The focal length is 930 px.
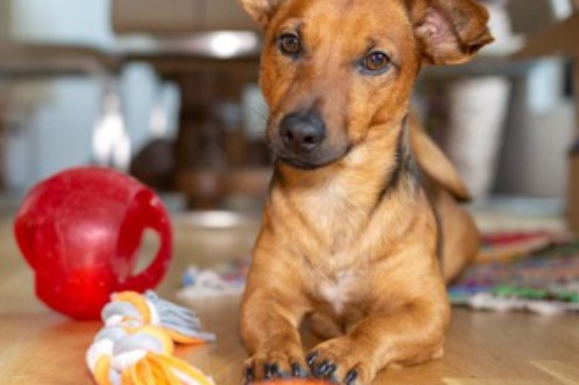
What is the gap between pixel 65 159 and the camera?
23.1 ft

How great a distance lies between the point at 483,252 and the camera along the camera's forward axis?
2.59 metres

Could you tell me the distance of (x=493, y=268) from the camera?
2.32 meters

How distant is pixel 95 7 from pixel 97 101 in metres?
0.72

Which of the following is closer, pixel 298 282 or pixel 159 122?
pixel 298 282

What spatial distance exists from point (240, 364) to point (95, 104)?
5914 millimetres

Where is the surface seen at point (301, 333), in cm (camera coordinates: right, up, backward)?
(2, -25, -164)

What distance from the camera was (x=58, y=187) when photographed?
1602 millimetres

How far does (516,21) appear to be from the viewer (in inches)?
164

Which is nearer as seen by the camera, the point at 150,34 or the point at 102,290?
the point at 102,290

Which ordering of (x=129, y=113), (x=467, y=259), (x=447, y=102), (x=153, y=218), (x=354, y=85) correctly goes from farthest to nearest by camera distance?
(x=129, y=113), (x=447, y=102), (x=467, y=259), (x=153, y=218), (x=354, y=85)

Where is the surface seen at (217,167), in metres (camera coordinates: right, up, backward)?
(-0.32, 0.11, -4.09)

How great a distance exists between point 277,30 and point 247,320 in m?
0.46

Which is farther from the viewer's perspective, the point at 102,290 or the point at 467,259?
the point at 467,259

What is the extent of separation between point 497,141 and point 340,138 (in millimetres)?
4537

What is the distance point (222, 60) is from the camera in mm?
3767

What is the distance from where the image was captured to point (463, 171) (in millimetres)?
5520

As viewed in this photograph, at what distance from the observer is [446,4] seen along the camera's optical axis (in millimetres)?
1483

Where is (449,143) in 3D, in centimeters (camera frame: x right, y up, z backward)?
(92, 28, -542)

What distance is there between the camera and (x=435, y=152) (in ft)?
6.95

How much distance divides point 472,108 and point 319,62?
411cm

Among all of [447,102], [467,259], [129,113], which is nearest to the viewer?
[467,259]

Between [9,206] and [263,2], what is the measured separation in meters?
3.77
